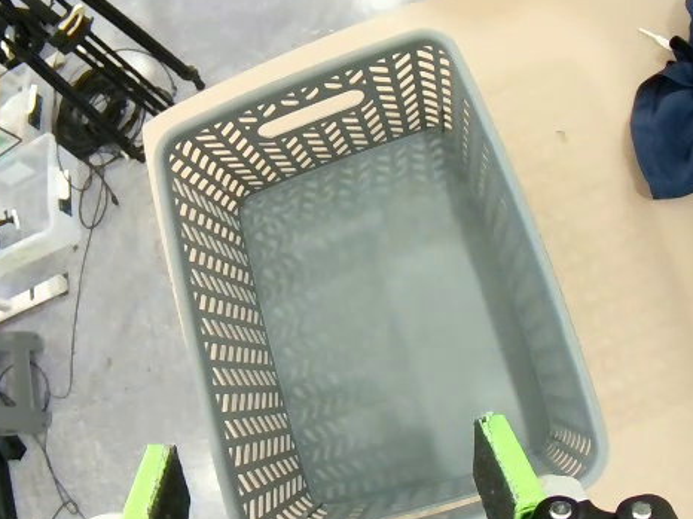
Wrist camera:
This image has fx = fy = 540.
Judging by eye, point 546,430 is 37.8 cm from the camera.
The camera depth at point 671,67 is 38.6 cm.
The empty basket near 213,293 and the white tag near 659,42 sit about 46.1 cm from each other.
From the lens, the empty basket near 213,293 is about 37.7 cm away.
Relative to the camera, the white tag near 659,42 sits at a depth of 42.5 cm.
